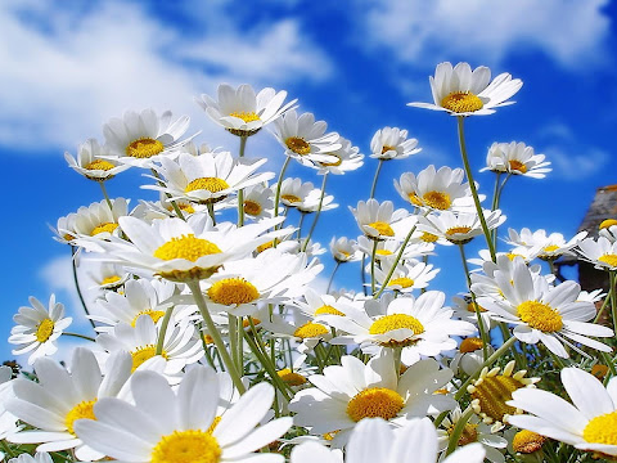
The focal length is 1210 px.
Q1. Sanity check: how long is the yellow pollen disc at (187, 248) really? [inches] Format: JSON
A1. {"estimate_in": 0.6}

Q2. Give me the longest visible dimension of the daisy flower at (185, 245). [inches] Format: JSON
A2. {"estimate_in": 1.8}

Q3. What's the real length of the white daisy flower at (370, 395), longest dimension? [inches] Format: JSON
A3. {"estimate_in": 1.7}

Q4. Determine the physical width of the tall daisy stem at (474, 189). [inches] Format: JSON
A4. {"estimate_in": 0.1}

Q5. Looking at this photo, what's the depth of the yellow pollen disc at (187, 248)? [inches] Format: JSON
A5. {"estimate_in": 11.7}

